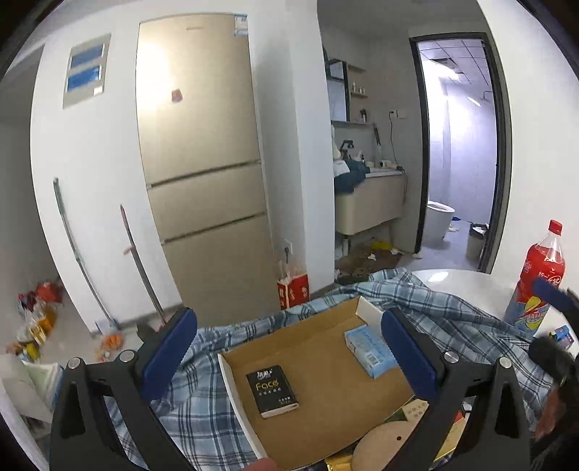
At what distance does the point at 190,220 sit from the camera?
0.902m

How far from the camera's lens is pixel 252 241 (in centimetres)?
109.1

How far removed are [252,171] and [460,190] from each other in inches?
135.57

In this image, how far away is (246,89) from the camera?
81.1 cm

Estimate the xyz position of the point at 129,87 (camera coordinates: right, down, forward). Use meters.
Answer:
(-1.003, -0.982, 0.844)

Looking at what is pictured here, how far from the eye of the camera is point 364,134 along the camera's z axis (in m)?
1.864

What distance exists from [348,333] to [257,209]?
32.85 inches

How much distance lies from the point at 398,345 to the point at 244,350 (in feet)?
0.820

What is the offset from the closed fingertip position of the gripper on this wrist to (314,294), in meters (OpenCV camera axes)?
(0.184, 0.331, 1.449)

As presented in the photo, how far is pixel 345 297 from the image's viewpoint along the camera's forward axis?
379 mm

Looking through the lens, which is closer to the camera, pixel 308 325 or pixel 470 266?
pixel 308 325

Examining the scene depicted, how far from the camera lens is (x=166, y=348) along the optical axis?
74mm

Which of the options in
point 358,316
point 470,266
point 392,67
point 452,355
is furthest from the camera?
point 470,266

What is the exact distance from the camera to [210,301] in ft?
3.546

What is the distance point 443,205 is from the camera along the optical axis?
217.5 cm

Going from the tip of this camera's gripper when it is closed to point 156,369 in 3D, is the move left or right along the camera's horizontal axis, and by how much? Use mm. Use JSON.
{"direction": "left", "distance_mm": 50}

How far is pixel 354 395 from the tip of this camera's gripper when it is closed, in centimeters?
21.0

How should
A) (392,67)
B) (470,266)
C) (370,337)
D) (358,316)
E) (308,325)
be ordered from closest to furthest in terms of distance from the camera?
(370,337), (308,325), (358,316), (392,67), (470,266)

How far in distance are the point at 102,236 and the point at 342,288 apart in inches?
58.74

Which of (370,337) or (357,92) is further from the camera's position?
(357,92)

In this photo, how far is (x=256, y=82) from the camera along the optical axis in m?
1.283

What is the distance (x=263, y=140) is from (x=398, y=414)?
5.278 feet

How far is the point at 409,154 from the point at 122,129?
7.417ft

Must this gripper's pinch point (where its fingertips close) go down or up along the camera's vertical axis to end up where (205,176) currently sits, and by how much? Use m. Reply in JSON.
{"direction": "up", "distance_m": 0.324}

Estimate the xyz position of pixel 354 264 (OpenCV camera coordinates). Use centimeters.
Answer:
(58.7, 18.5, 195.4)

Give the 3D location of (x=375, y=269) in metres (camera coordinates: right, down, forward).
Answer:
(0.762, 0.220, 1.860)
